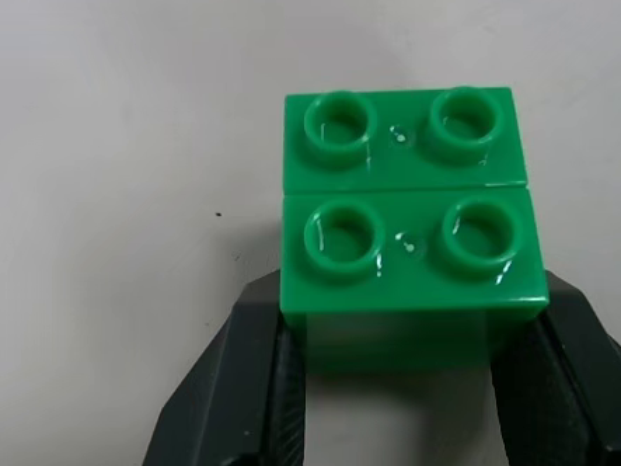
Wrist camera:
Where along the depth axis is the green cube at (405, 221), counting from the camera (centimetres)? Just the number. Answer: 7.6
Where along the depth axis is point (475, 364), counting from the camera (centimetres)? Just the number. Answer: 9.5
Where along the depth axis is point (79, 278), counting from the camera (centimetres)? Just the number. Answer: 10.7
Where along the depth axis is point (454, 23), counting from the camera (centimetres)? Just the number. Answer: 12.8
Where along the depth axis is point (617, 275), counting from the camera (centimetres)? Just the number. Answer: 9.6
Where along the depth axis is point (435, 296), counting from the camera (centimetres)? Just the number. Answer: 7.1
